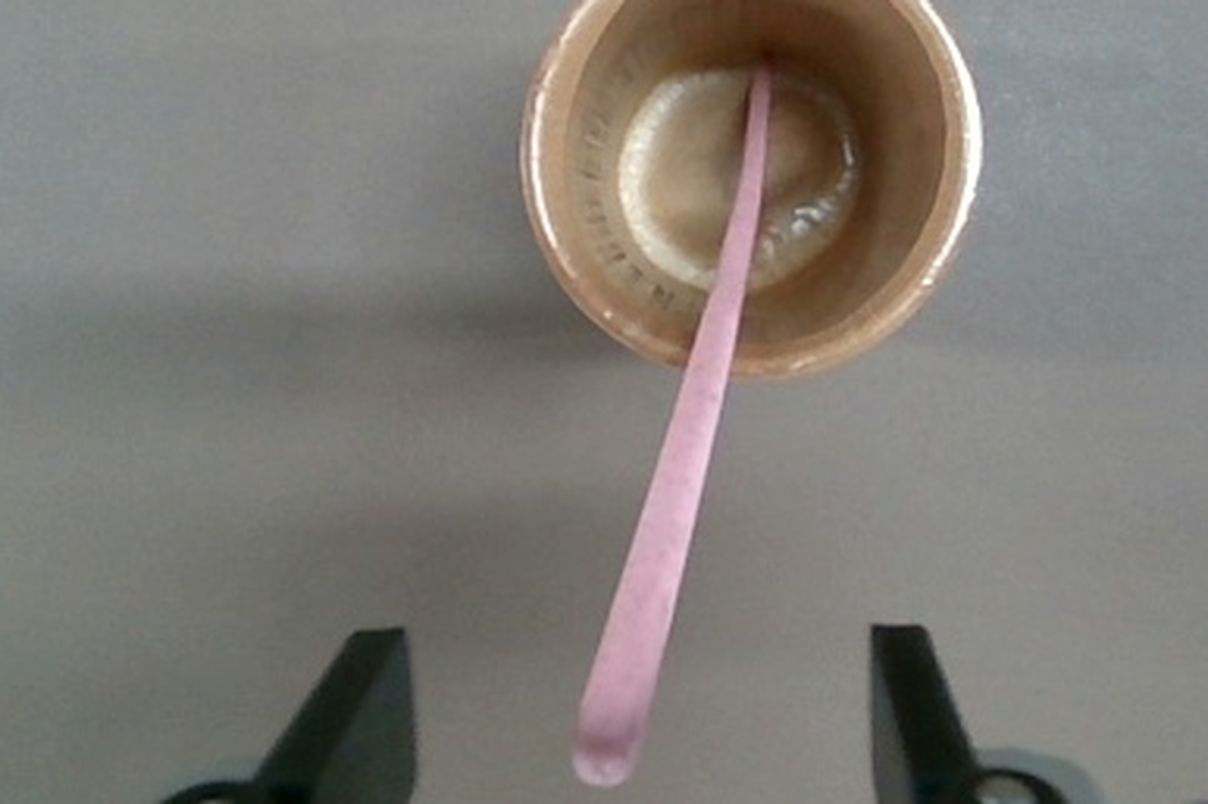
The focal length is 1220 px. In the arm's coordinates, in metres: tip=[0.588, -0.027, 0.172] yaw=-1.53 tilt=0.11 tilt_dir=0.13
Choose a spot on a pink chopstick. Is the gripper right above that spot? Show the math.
Pink chopstick: pixel (683, 452)
Spot straight below the gripper: (637, 680)
Gap right in the picture ≈ 0.006 m
Gap up in the picture ≈ 0.026 m
Picture right, in the arm's axes = (cos(yaw), sin(yaw)) = (cos(-1.53), sin(-1.53)) = (0.041, -0.999)
Picture up, in the arm's axes = (-sin(yaw), cos(yaw)) = (0.999, 0.041)
Move = gap right × picture right + gap up × picture up = 0.006 × (0.041, -0.999) + 0.026 × (0.999, 0.041) = (0.026, -0.005) m
Goal = tip + move = (0.588, -0.027) + (0.026, -0.005) = (0.614, -0.032) m
Distance to move = √(0.026² + (-0.005)²) = 0.026 m
Lined up (within 0.02 m)? 0.026 ≥ 0.02, so no
